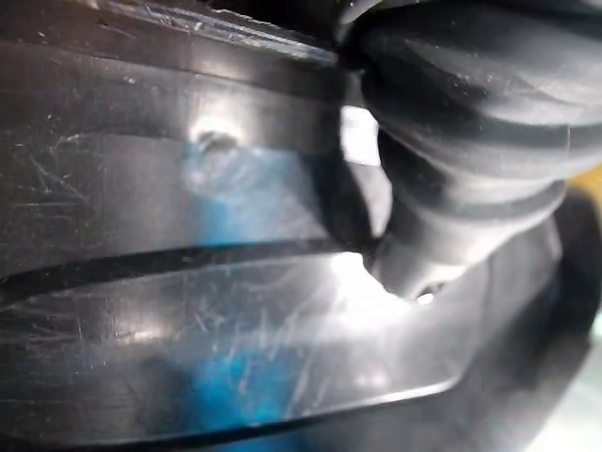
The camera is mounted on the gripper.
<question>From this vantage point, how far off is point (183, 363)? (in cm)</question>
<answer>9.4cm</answer>
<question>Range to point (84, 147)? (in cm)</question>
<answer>7.6cm</answer>
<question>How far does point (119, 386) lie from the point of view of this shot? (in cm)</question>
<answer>8.9cm</answer>
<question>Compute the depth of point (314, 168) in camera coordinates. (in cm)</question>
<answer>9.9cm</answer>
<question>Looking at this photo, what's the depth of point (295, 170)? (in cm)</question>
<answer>9.7cm</answer>
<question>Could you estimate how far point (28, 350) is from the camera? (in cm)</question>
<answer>7.8cm</answer>
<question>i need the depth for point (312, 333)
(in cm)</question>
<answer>11.0cm</answer>
